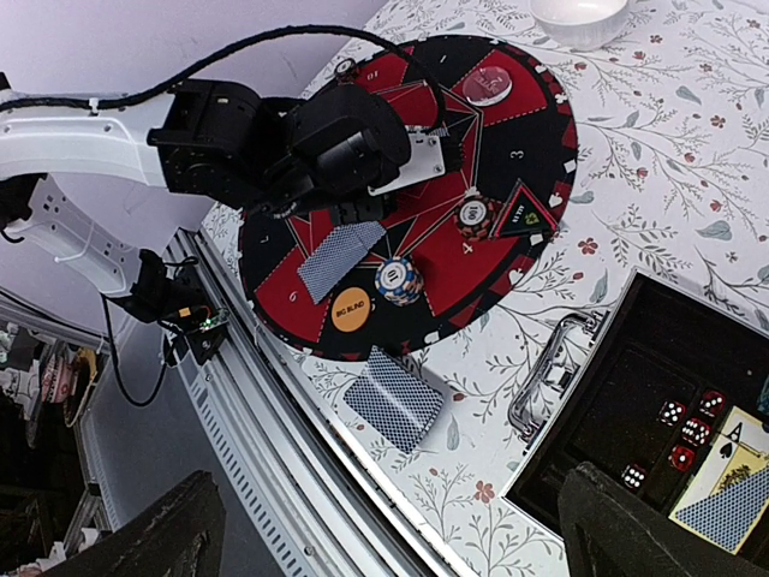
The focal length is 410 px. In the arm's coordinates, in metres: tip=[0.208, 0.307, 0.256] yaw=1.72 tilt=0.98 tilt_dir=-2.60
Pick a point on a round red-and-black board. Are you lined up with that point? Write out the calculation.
Round red-and-black board: pixel (522, 137)
Where the gripper would land, going straight down: (540, 464)
Error right in the image ≈ 0.030 m (measured in the arm's xy plane; from this camera angle, the point appears left of the landing spot)
Error up in the image ≈ 0.314 m
Image right, in the arm's axes = (cos(yaw), sin(yaw)) = (cos(1.72), sin(1.72)) = (-0.149, 0.989)
Image up, in the arm's axes = (-sin(yaw), cos(yaw)) = (-0.989, -0.149)
Move = error right × image right + error up × image up = 0.030 × (-0.149, 0.989) + 0.314 × (-0.989, -0.149) = (-0.315, -0.017) m
New position = tip + move = (0.208, 0.307) + (-0.315, -0.017) = (-0.107, 0.290) m
Distance to move = √((-0.315)² + (-0.017)²) = 0.315 m
Lined up (within 0.02 m)? 0.315 ≥ 0.02, so no
